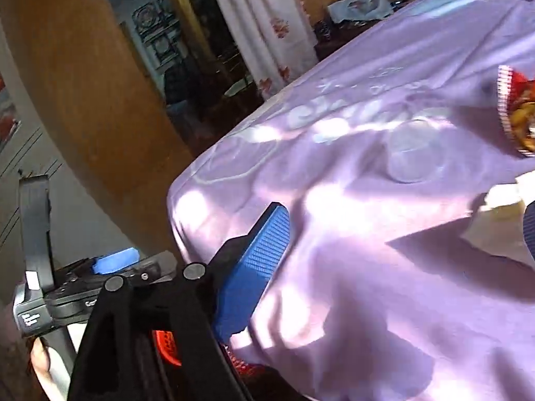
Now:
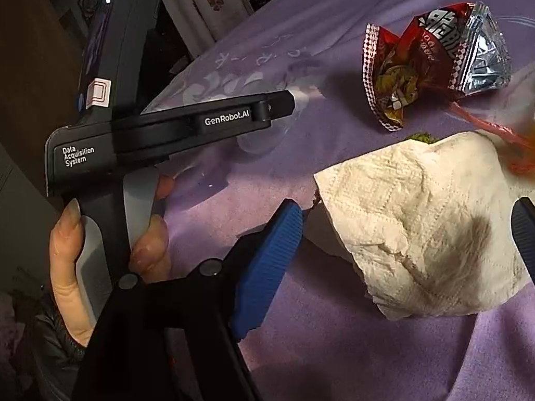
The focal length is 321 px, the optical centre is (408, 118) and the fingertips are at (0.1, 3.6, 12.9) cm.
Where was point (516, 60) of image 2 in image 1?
out of view
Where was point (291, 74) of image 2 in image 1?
[412, 104]
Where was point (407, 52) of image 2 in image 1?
out of view
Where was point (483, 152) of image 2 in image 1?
out of view
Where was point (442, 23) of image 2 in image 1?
out of view
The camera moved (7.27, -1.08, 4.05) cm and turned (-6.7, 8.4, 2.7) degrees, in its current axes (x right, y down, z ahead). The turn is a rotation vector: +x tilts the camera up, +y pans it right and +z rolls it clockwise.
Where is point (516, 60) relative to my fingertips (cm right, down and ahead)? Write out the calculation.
Match in image 1: out of view, so can't triangulate
Depth by eye: about 24.4 cm
Right of the camera: about 8.6 cm
Down from the camera: about -4.6 cm
From the fingertips = (right, down, depth) - fingertips = (8.6, -4.6, 24.4) - (0.1, 3.6, 12.9) = (8.5, -8.2, 11.5) cm
Between the fingers? no
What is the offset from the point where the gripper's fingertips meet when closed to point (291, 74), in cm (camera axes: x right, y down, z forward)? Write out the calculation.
Match in image 1: (412, 104)
Lens distortion: too large to triangulate
Depth by eye: about 31.7 cm
Right of the camera: about -12.3 cm
Down from the camera: about -4.6 cm
From the fingertips = (right, down, depth) - fingertips = (-12.3, -4.6, 31.7) - (0.1, 3.6, 12.9) = (-12.4, -8.2, 18.8) cm
Between the fingers? no
